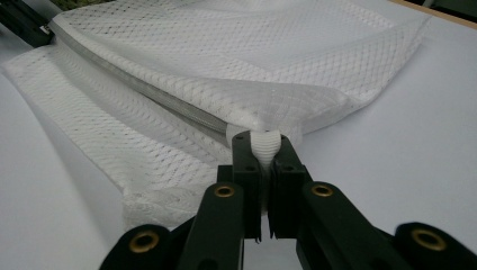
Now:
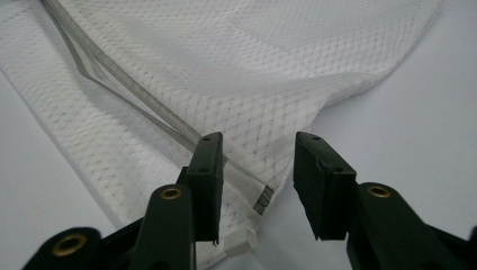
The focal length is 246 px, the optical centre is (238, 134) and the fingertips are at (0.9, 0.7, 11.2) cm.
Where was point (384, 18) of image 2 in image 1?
[368, 42]
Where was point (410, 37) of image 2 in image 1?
[393, 62]
